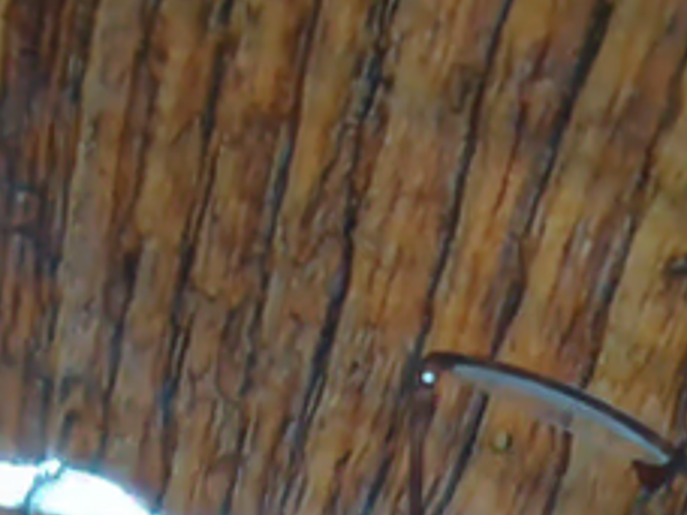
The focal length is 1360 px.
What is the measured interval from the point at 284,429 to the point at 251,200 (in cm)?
6.6

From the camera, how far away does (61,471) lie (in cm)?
40.1

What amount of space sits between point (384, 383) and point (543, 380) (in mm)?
43

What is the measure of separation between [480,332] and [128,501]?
0.123 meters

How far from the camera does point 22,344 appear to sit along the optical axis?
1.276ft

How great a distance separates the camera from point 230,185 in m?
0.349

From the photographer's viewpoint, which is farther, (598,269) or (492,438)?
(492,438)

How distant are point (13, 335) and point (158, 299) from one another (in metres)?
0.048

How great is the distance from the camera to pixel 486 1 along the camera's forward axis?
31.2 cm

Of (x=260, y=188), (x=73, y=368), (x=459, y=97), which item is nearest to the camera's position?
(x=459, y=97)

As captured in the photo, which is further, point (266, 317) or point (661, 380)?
point (266, 317)

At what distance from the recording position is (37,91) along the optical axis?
358 millimetres

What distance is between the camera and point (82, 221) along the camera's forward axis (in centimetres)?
36.8

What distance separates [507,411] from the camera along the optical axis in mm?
347

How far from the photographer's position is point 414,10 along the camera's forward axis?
1.045ft

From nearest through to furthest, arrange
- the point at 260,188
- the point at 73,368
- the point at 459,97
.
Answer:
the point at 459,97 < the point at 260,188 < the point at 73,368

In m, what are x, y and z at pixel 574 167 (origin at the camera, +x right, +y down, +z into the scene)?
(0.054, -0.021, 0.319)

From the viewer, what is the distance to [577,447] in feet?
1.131

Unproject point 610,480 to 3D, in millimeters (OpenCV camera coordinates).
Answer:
(69, 57, 345)

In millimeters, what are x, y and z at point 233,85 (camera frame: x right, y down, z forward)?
(-27, -42, 340)

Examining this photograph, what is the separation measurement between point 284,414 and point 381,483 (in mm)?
32

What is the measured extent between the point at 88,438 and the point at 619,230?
16.6 centimetres

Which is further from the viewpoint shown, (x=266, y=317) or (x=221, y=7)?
(x=266, y=317)
